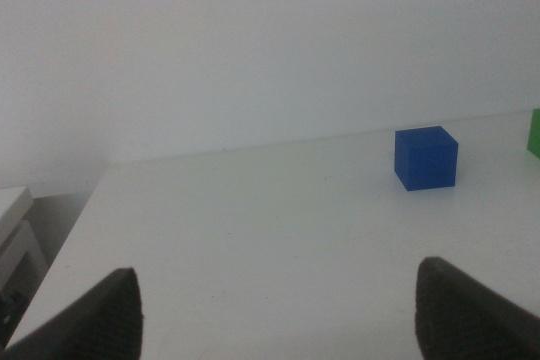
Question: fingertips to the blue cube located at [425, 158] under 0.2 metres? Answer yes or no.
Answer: no

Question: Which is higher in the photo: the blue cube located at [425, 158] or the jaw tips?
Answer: the blue cube located at [425, 158]

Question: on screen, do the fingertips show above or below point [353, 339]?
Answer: above

